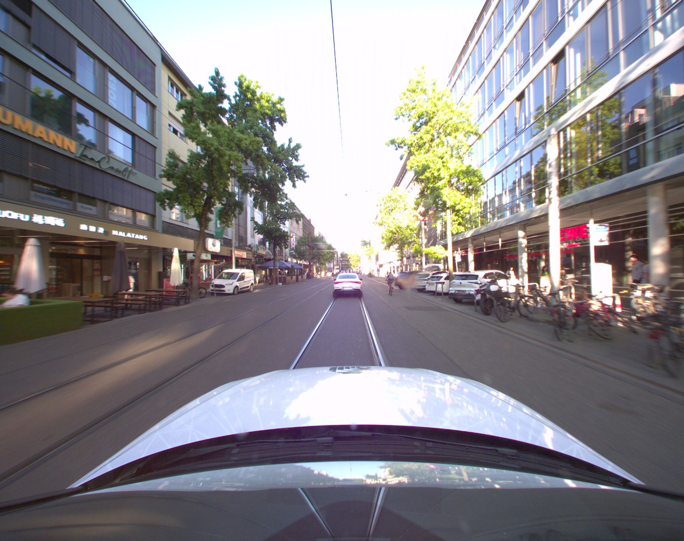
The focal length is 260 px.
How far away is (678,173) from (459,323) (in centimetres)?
742

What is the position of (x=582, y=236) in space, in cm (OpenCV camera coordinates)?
(994, -136, 1078)

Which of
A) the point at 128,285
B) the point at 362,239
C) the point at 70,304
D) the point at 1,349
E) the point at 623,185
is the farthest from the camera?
the point at 362,239

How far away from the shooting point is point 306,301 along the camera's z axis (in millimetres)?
13821

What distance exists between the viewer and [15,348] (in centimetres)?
575

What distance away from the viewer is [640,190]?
28.5ft

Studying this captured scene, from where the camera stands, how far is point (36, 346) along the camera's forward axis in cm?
573

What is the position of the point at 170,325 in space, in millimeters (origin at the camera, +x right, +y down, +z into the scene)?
(-5305, 1672, 7694)

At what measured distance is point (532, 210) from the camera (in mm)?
13080

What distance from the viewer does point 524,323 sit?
7656 millimetres

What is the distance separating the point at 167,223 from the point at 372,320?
60.2 ft

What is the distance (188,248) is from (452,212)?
1723 cm

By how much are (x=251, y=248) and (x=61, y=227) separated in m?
22.8

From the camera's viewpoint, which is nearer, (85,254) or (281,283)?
(85,254)

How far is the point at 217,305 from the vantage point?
41.9ft

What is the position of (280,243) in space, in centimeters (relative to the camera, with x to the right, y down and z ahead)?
(-859, -327, 3302)

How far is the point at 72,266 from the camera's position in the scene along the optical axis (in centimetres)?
1304

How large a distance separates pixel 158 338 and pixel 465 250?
80.0ft

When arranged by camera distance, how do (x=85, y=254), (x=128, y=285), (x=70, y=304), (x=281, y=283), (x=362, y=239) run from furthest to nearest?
(x=362, y=239), (x=281, y=283), (x=85, y=254), (x=128, y=285), (x=70, y=304)

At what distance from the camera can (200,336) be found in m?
6.38

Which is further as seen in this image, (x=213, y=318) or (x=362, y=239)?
(x=362, y=239)

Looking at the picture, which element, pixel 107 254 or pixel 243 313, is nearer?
pixel 243 313

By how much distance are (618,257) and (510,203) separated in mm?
6554
